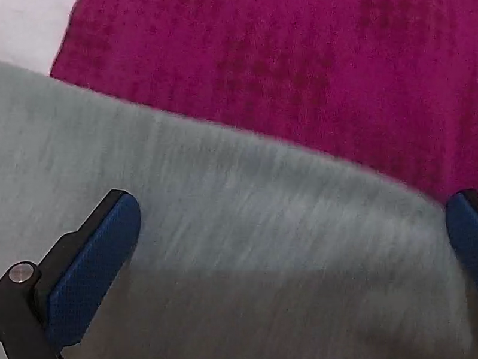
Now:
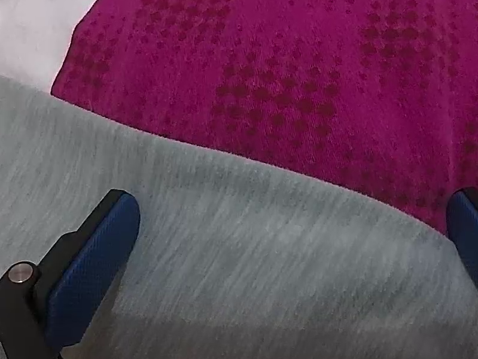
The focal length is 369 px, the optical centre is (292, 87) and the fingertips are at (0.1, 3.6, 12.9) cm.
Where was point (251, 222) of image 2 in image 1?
[258, 195]
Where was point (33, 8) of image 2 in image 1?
out of view
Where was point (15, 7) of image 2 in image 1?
out of view
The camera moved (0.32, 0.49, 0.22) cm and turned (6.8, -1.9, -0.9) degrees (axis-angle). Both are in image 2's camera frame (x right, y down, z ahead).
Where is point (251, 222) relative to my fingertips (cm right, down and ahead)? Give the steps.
In image 1: (258, 195)
Lens distortion: too large to triangulate
Depth by eye ≈ 8.2 cm
Right of the camera = (x - centre x) · depth / focal length = (251 - 292) · 8.2 / 369 = -0.9 cm
Down from the camera = (y - centre y) · depth / focal length = (222 - 87) · 8.2 / 369 = 3.0 cm
Offset = (right, down, depth) - fingertips = (-0.9, 3.0, 8.2) - (0.1, 3.6, 12.9) = (-1.0, -0.6, -4.7) cm
Would closing now pinch that exact spot? maybe
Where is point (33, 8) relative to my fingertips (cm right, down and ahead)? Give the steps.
In image 1: out of view, so can't triangulate
Depth by eye ≈ 14.0 cm
Right of the camera ≈ -12.2 cm
Down from the camera ≈ -3.8 cm
Offset = (right, down, depth) - fingertips = (-12.2, -3.8, 14.0) - (0.1, 3.6, 12.9) = (-12.3, -7.4, 1.1) cm
Would closing now pinch that exact spot? no
